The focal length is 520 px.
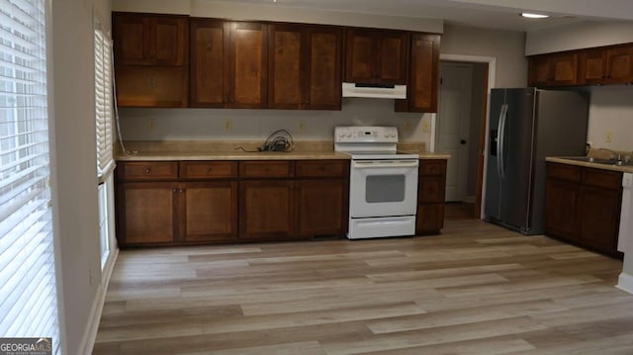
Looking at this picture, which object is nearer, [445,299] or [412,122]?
[445,299]

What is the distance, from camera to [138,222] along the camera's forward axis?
15.8 ft

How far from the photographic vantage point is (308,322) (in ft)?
10.8

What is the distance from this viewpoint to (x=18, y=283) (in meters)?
1.55

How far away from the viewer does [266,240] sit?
5238 mm

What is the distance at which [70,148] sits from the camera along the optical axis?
7.88 ft

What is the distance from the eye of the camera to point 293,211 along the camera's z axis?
5219mm

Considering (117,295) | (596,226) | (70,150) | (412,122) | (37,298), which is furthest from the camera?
(412,122)

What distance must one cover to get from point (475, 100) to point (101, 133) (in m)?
5.55

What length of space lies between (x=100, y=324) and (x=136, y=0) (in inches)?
119

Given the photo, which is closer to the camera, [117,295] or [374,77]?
[117,295]

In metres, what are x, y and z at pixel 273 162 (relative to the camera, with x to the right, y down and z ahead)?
(-0.42, -0.15, 5.11)

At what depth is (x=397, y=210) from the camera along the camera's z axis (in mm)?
5492

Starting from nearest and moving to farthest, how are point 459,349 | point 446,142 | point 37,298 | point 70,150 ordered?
point 37,298, point 70,150, point 459,349, point 446,142

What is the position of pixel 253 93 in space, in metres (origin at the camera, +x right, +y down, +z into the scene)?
(-0.63, -0.85, 5.25)

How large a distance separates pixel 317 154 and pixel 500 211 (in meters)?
2.43

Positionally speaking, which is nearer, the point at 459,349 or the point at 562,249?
the point at 459,349

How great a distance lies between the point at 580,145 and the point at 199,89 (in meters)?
4.26

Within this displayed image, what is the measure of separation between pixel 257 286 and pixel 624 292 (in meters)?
2.82

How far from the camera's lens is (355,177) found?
17.5ft

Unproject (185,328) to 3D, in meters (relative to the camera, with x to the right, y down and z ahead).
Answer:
(-0.79, 0.91, 3.15)

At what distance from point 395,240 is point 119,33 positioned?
11.0 ft

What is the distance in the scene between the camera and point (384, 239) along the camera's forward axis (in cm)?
546
